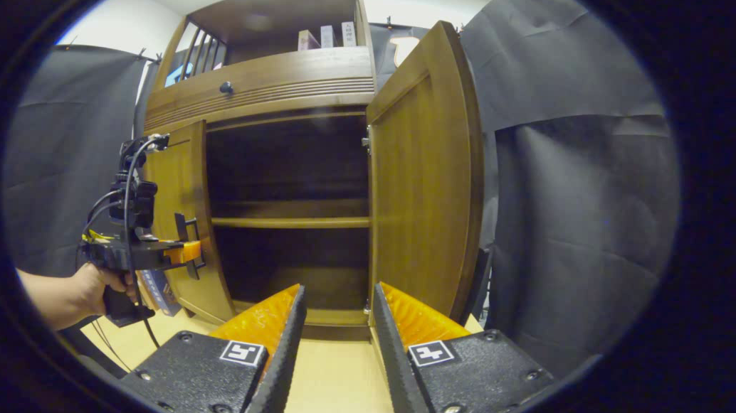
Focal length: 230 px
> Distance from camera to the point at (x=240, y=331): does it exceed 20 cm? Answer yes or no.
No.
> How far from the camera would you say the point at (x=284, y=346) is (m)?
Approximately 0.07 m.
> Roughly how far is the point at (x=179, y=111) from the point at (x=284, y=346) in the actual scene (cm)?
Approximately 58 cm.
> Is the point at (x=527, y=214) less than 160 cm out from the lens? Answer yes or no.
Yes.
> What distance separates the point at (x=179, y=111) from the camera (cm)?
Approximately 35 cm.
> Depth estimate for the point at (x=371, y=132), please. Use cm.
Approximately 37 cm.
